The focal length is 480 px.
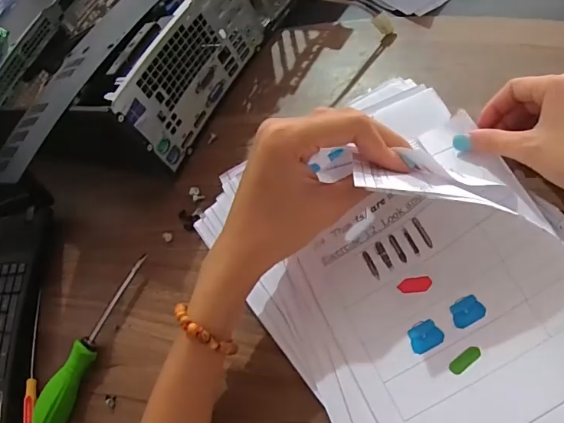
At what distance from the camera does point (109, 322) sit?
36.4 centimetres

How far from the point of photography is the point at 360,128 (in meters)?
0.234

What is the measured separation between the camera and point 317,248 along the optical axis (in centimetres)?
30.0

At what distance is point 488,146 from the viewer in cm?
26.9

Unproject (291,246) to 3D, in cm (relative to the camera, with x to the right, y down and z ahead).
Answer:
(0.5, 1.9, 25.4)

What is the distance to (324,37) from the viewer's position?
0.425 m

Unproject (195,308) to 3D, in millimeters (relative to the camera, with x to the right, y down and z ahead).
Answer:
(-49, 50, 255)

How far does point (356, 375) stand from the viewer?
0.830 feet

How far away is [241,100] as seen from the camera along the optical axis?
1.387 feet

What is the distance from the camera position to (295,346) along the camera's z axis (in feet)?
0.915

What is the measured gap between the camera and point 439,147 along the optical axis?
30.3 cm
